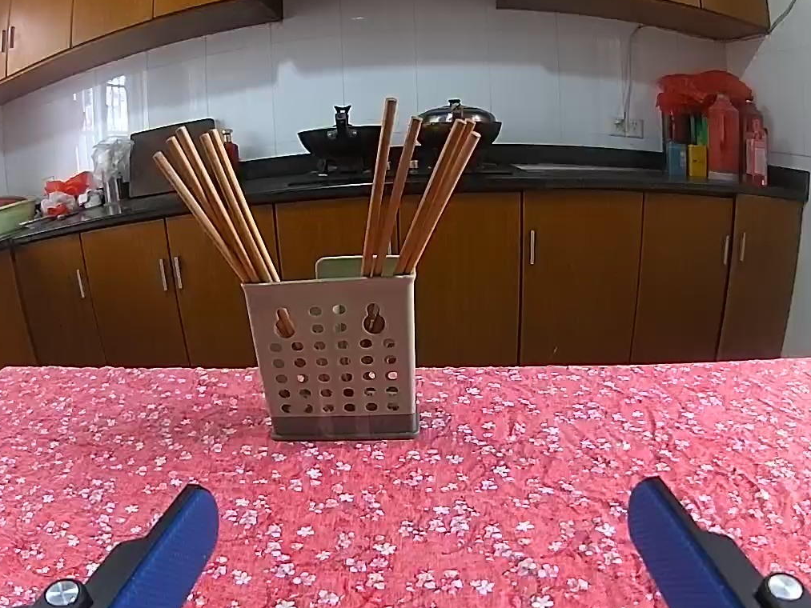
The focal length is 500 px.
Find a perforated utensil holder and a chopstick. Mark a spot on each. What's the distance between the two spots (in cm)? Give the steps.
Perforated utensil holder: pixel (338, 360), depth ≈ 38.4 cm
Chopstick: pixel (374, 230), depth ≈ 33.3 cm
Gap in the image plane ≈ 9.7 cm
Depth gap = 38.4 − 33.3 = 5.1 cm
Total distance = √(gap in the image plane² + depth gap²) = √(9.7² + 5.1²) = 11.0 cm
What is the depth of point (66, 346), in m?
1.56
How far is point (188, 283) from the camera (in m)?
1.49
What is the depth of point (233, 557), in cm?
28.0
